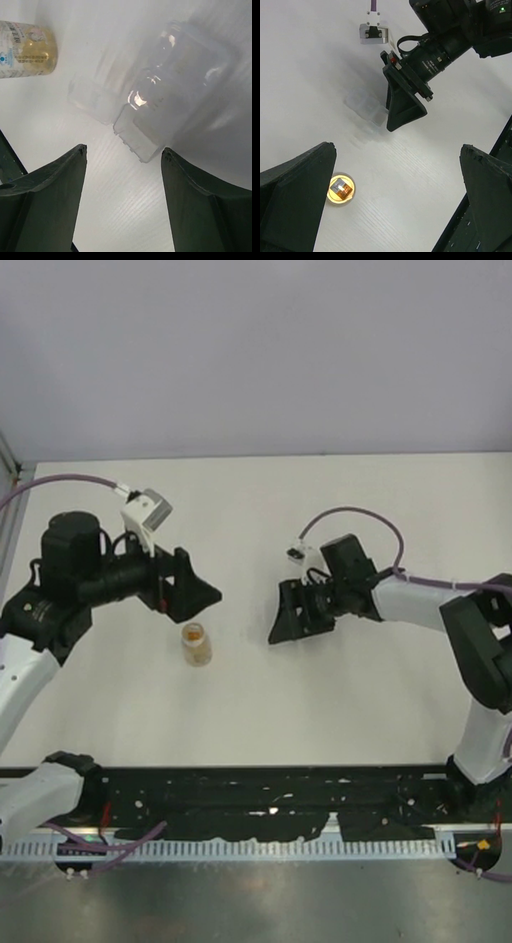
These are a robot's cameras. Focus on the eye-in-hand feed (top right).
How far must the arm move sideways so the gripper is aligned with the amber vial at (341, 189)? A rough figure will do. Left by 76 millimeters
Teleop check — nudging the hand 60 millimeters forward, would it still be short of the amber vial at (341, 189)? No
